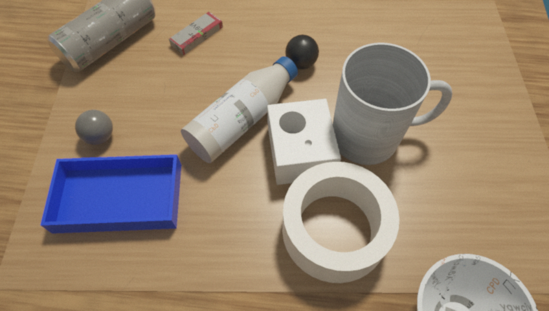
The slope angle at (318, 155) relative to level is 0 degrees.
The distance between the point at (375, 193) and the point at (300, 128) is 120 millimetres.
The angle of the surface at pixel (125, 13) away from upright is 40 degrees.
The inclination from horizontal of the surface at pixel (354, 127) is 89 degrees.
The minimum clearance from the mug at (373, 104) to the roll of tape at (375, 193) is 29 millimetres.
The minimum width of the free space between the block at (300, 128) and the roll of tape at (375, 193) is 5 millimetres.
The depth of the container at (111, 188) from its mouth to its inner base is 22 millimetres.
